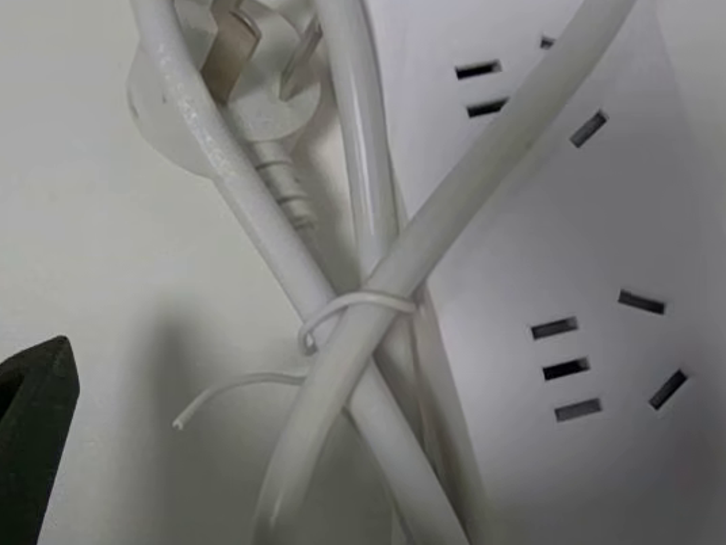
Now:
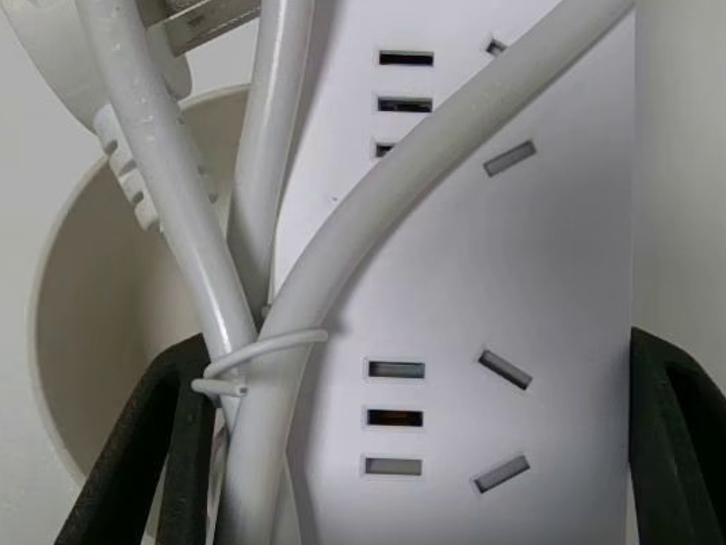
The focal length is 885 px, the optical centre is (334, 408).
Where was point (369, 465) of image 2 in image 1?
moved
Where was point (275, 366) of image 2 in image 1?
moved
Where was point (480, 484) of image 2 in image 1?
moved
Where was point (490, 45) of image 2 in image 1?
moved
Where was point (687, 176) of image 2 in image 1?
out of view
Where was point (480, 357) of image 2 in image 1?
moved
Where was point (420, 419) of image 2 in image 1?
moved
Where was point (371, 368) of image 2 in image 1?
moved
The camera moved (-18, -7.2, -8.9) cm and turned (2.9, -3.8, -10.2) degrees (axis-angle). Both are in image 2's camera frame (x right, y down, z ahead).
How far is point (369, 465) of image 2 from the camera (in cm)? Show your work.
Match in image 1: it moved, so can't triangulate
Depth by eye ~ 12.4 cm
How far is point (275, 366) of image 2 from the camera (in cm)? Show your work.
Match in image 1: it moved, so can't triangulate
Depth by eye ~ 11.6 cm
